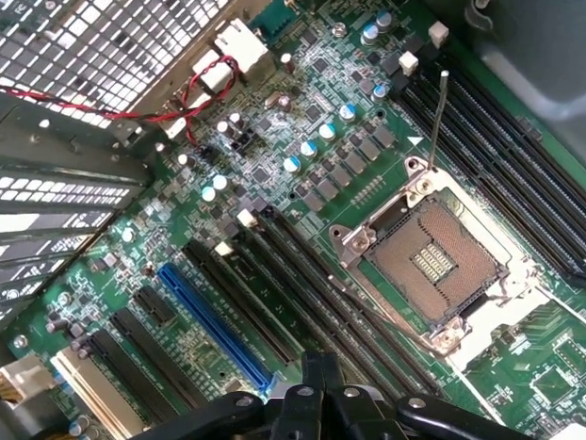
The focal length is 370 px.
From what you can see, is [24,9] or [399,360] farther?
[399,360]

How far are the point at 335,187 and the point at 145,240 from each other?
0.118m

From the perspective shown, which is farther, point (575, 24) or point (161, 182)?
point (161, 182)

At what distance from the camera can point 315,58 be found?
21.0 cm

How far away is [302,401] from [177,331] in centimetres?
15.0

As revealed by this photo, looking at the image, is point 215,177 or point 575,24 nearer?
point 575,24

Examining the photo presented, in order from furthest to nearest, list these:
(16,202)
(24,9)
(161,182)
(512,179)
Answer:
(161,182) > (512,179) > (16,202) > (24,9)

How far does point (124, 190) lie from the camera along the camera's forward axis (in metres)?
0.205

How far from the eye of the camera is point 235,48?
0.183m

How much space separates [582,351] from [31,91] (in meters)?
0.285

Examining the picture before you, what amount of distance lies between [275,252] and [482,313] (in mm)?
116

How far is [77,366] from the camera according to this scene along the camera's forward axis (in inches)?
8.44

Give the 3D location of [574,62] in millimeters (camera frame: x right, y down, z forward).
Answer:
(119, -67, 157)

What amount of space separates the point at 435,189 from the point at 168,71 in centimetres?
15.2

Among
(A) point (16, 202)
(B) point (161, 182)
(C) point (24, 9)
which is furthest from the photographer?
(B) point (161, 182)

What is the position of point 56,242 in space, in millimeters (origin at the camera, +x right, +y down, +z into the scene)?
(-128, 12, 198)

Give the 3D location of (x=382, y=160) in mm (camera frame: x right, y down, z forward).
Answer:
(50, -33, 207)

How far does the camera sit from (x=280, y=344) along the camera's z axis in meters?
0.206

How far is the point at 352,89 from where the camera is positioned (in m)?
0.208

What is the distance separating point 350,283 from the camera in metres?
0.210

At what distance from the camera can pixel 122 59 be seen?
154 mm

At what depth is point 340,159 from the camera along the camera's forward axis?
0.685ft

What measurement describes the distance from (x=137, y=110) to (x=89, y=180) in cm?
4.4
